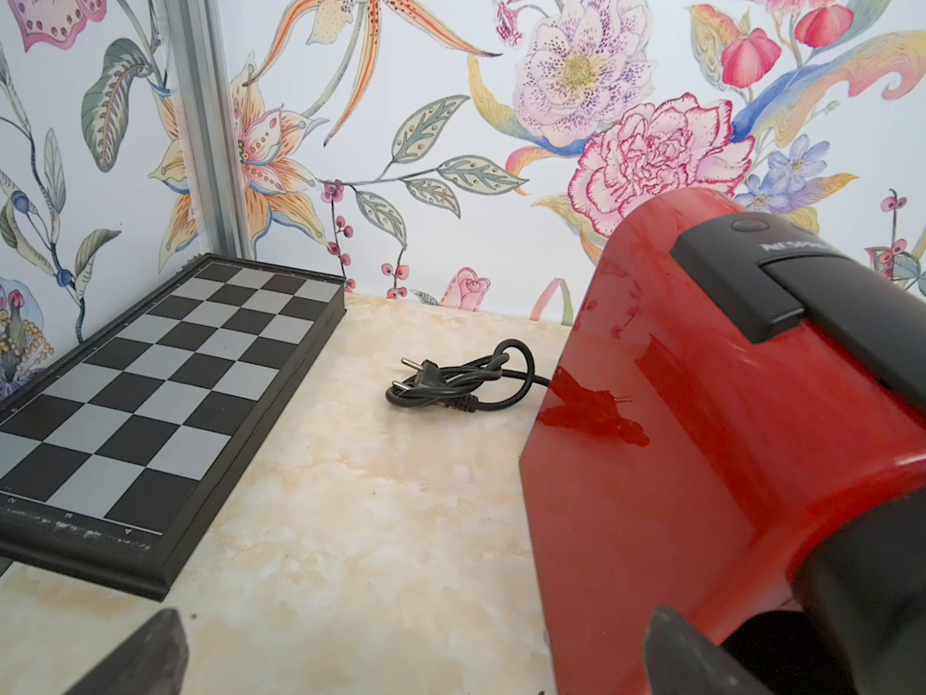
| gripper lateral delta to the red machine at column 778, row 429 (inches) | right 4.0 |
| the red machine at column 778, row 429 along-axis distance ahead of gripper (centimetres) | 4.9 |
